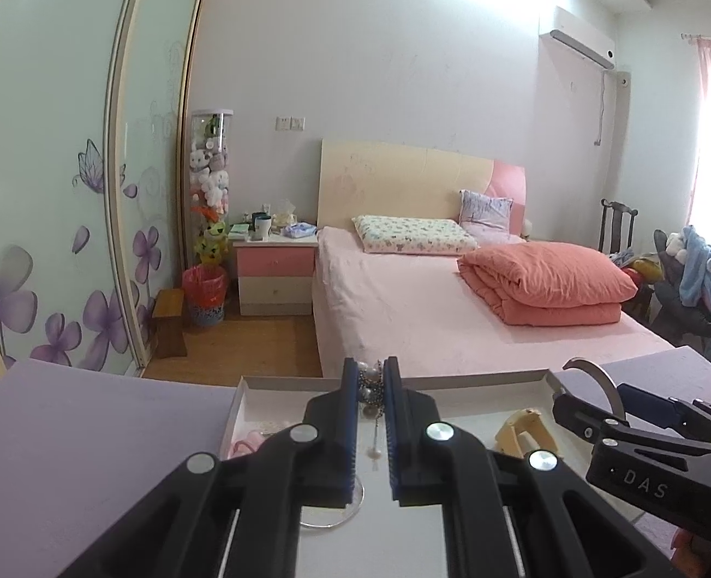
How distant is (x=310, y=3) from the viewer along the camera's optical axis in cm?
148.4

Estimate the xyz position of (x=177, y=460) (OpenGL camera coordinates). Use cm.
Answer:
(-14.5, -13.8, -21.6)

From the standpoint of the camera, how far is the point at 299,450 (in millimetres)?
68

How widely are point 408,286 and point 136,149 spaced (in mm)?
1343

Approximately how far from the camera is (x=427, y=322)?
42.91 inches

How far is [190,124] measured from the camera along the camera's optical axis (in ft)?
5.386

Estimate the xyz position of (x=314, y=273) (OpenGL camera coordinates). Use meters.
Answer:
(-0.217, 0.081, -1.769)

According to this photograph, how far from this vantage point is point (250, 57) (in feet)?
5.177

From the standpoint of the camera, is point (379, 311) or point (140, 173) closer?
point (379, 311)

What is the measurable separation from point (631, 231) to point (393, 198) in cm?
195.4

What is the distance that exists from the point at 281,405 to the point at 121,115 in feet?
4.295

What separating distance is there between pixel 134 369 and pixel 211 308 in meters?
0.547

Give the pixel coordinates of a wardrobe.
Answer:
[45,203]

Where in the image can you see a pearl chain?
(371, 394)

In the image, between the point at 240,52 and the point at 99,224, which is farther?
the point at 240,52

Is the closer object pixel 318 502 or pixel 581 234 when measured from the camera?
pixel 318 502

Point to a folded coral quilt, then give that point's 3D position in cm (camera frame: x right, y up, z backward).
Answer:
(547,280), at (67.5, 3.0, -104.3)

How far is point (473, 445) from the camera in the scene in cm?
6.8

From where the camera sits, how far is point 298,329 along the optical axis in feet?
5.837

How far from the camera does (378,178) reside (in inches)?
76.95

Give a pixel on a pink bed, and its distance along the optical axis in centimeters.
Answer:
[427,302], 123.3 centimeters
